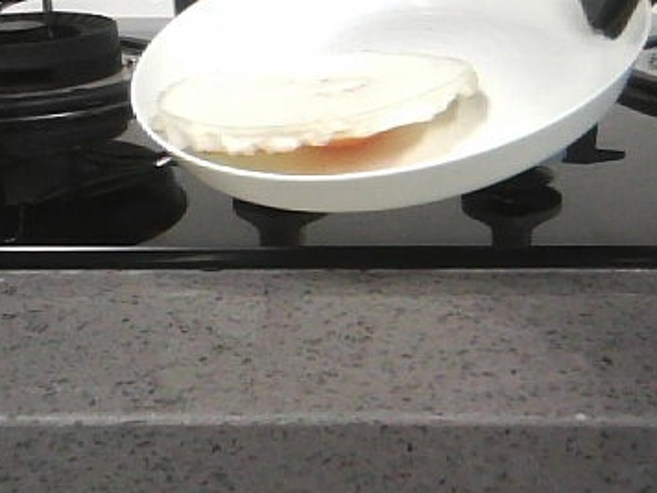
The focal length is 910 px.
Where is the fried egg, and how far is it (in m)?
(388, 106), 0.267 m
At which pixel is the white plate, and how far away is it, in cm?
(395, 67), 55.1 cm
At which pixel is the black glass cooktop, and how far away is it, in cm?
(635, 204), 48.8 cm
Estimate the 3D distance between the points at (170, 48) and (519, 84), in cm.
13.7
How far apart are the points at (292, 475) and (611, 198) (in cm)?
30.8
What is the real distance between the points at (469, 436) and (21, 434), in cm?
11.5
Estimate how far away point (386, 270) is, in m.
0.310
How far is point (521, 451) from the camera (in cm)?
23.3
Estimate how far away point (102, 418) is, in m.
0.233
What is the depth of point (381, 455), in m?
0.235
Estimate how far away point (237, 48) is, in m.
0.378
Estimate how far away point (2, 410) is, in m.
0.234
